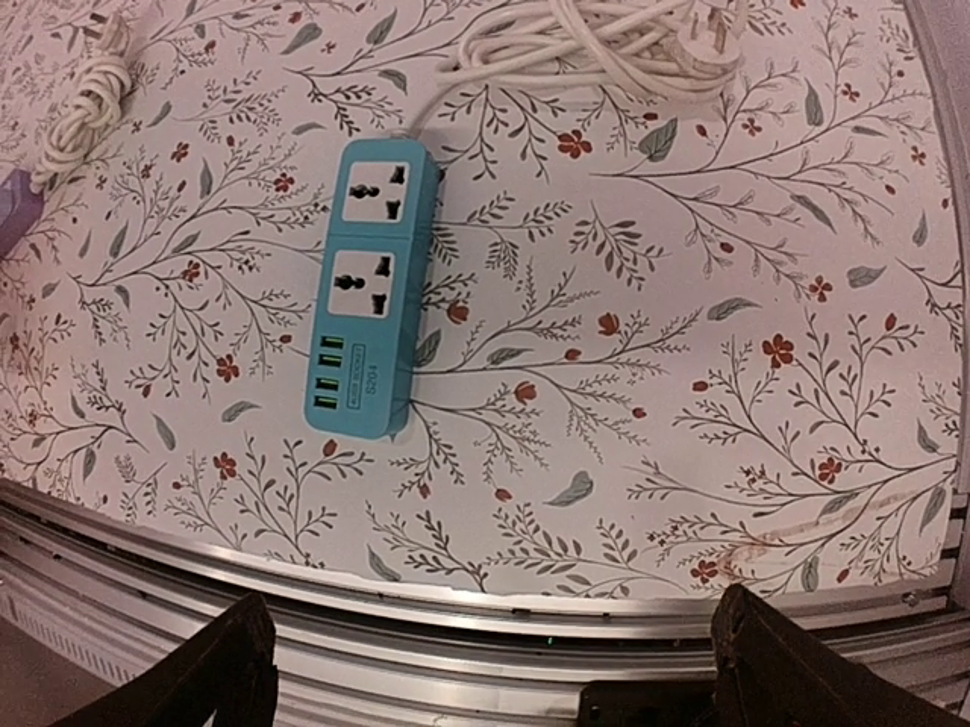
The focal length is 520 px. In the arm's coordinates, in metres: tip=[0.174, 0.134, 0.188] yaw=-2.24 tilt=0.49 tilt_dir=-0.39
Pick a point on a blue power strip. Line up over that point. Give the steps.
Blue power strip: at (379, 235)
Going straight down, the gripper lands at: (540, 471)
Offset right in the picture ~ -0.077 m
Offset up in the picture ~ 0.124 m
Picture right, in the arm's axes = (cos(yaw), sin(yaw)) = (cos(-2.24), sin(-2.24)) = (-0.620, -0.784)
Picture up, in the arm's axes = (-sin(yaw), cos(yaw)) = (0.784, -0.620)
Move = offset right * picture right + offset up * picture up = -0.077 * (-0.620, -0.784) + 0.124 * (0.784, -0.620) = (0.145, -0.017) m
New position = tip + move = (0.174, 0.134) + (0.145, -0.017) = (0.319, 0.117) m
Length of the move = sqrt(0.145**2 + (-0.017)**2) = 0.146 m
Lined up to begin with (within 0.02 m)? 0.146 >= 0.02, so no
